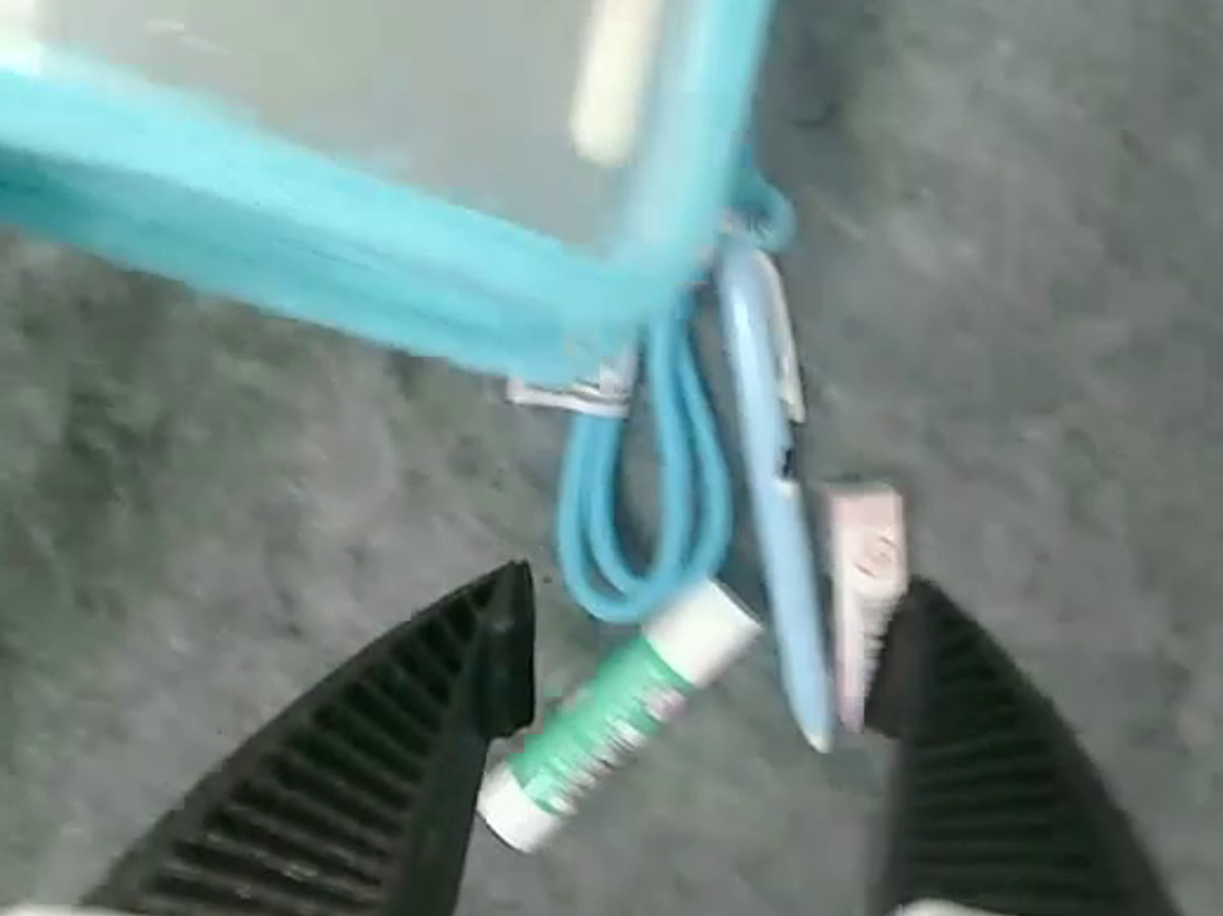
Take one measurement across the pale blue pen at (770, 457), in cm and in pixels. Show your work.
True span ~ 12.8 cm
Edge pixels: (740, 247), (813, 744)
Apparent span = sqrt((813 - 740)**2 + (744 - 247)**2) = 502 px
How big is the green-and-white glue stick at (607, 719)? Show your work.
True span ~ 8.1 cm
Edge pixels: (492, 830), (733, 600)
Apparent span = sqrt((733 - 492)**2 + (830 - 600)**2) = 333 px
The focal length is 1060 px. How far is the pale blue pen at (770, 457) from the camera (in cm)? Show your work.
Depth = focal length * true span / apparent span = 1060 * 12.8 / 502 = 27.0 cm
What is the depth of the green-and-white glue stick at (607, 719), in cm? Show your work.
Depth = focal length * true span / apparent span = 1060 * 8.1 / 333 = 25.8 cm
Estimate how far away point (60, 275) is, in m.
0.250
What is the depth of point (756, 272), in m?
0.252
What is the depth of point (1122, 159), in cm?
26.0
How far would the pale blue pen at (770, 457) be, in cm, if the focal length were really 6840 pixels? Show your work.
Depth = focal length * true span / apparent span = 6840 * 12.8 / 502 = 174.4 cm
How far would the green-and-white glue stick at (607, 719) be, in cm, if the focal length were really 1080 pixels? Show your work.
Depth = focal length * true span / apparent span = 1080 * 8.1 / 333 = 26.3 cm
